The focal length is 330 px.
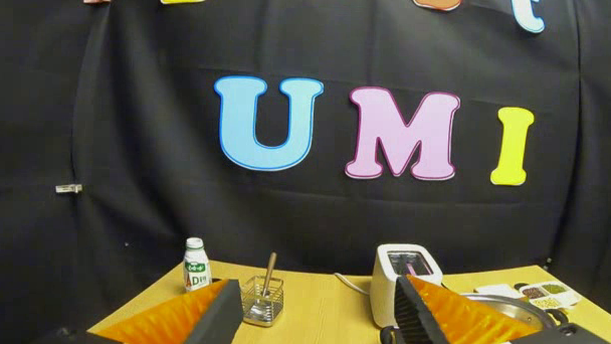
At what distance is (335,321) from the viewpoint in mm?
663

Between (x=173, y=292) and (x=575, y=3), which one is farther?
(x=575, y=3)

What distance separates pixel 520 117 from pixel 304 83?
2.538ft

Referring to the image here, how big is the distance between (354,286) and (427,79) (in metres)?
0.750

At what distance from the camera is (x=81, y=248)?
0.884m

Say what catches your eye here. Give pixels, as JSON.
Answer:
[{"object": "pot", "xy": [515, 310]}]

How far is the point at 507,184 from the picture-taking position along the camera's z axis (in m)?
0.974

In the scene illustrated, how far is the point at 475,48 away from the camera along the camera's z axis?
36.58 inches

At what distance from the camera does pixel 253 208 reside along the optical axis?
1007 millimetres

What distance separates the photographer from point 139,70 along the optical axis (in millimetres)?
911

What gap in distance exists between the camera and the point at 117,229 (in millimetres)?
970

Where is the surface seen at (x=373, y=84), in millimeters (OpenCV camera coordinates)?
(213, -306, 956)

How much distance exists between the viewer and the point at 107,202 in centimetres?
94.3

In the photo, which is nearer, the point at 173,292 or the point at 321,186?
the point at 173,292

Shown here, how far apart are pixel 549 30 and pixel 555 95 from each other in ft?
1.026

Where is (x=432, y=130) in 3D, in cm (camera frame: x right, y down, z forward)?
(40.6, -14.4, 96.3)

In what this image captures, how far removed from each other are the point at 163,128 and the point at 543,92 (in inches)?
53.42

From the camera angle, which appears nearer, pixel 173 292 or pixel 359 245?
pixel 173 292
